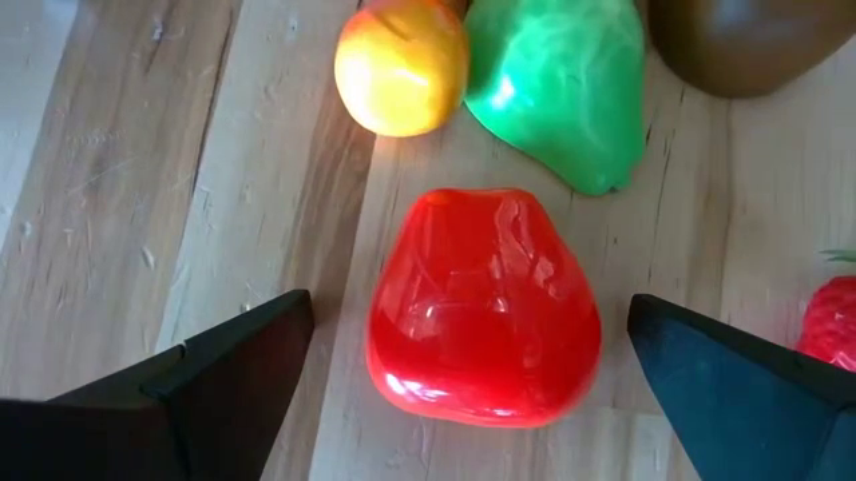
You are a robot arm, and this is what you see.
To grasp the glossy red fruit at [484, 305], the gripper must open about 5.0 centimetres.
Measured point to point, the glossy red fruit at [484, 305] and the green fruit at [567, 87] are 5.3 centimetres apart.
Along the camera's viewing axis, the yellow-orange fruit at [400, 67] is 9.2 centimetres out.
